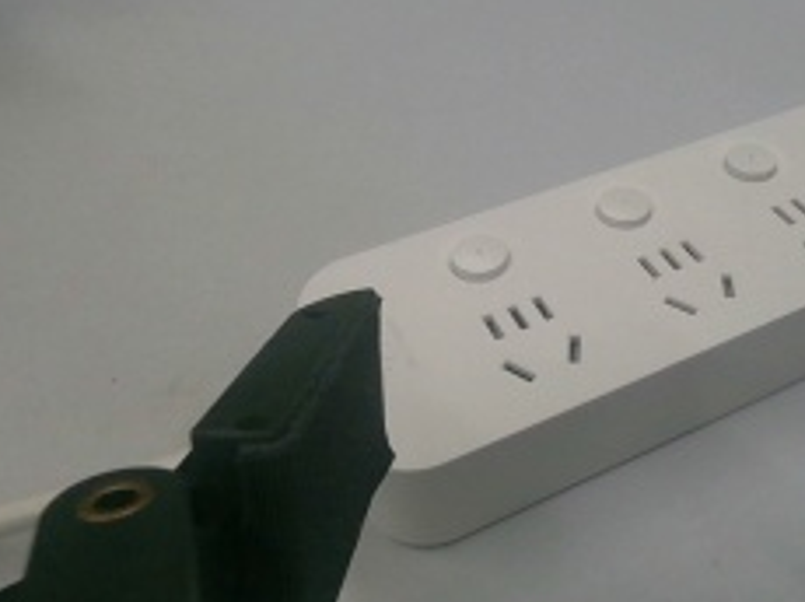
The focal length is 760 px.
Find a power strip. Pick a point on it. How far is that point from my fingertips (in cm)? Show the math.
Where the fingertips would meet: pixel (577, 337), depth ≈ 11.2 cm
Power strip: pixel (607, 309), depth ≈ 17.7 cm
Forward = object depth − fingertip depth = 17.7 − 11.2 = 6.5 cm
Right of the fingertips ≈ 1.2 cm
Down from the fingertips ≈ -0.3 cm
Total distance = √(forward² + right² + down²) = √(6.5² + 1.2² + (-0.3)²) = 6.6 cm
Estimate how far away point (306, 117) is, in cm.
29.4
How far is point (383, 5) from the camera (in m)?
0.36
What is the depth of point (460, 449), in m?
0.15
